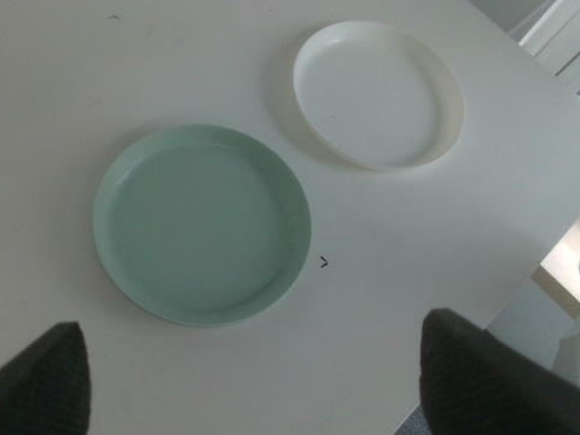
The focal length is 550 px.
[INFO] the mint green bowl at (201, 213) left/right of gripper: Left
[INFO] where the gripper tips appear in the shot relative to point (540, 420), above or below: Above
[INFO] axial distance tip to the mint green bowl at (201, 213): 0.367 m
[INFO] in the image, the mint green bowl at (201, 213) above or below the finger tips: Above
